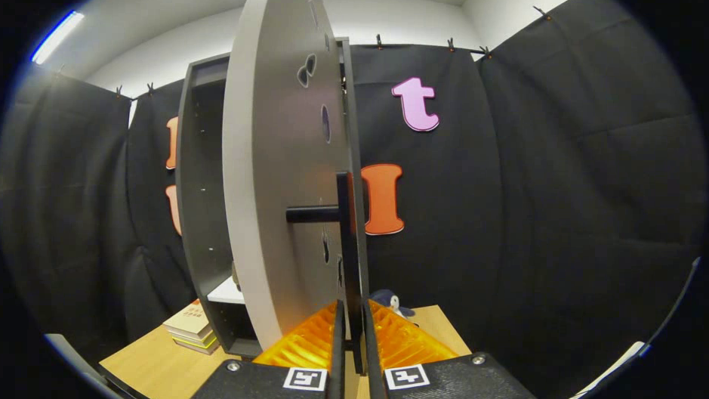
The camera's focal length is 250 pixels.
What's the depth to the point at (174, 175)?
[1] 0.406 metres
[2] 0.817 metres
[2]
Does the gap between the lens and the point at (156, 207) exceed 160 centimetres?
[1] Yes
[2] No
[2]
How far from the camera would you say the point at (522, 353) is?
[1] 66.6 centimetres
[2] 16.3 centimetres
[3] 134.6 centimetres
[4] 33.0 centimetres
[1]
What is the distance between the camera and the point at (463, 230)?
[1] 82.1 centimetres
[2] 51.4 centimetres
[1]
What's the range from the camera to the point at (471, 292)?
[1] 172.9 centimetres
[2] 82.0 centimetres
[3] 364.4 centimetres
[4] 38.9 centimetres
[2]
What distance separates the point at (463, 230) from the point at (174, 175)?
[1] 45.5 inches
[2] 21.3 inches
[1]
